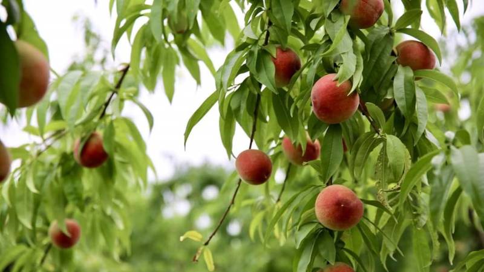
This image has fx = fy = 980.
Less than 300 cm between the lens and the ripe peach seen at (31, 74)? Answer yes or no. yes
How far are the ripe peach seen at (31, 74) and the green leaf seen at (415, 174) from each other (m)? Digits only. 0.521
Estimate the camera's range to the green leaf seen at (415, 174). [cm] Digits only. 131.8
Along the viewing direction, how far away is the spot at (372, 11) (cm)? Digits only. 153.4
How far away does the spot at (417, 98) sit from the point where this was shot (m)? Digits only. 1.530
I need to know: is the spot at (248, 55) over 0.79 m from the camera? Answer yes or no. yes
